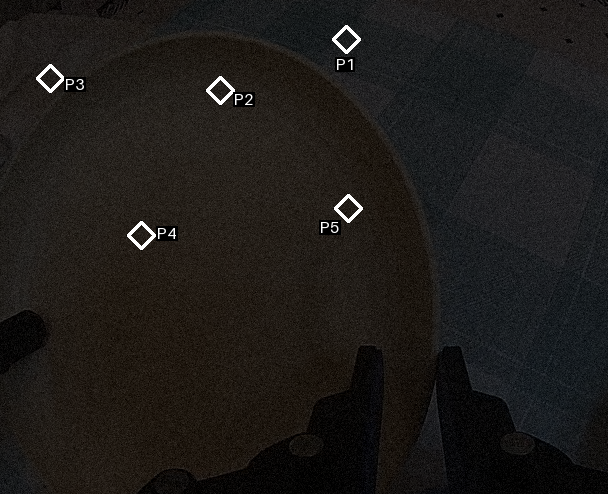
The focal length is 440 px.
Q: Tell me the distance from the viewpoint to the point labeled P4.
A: approx. 16.4 cm
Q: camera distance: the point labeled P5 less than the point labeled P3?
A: yes
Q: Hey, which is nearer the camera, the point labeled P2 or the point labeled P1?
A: the point labeled P2
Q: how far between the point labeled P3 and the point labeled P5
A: approx. 61.6 cm
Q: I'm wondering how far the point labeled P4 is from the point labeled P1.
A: approx. 25.0 cm
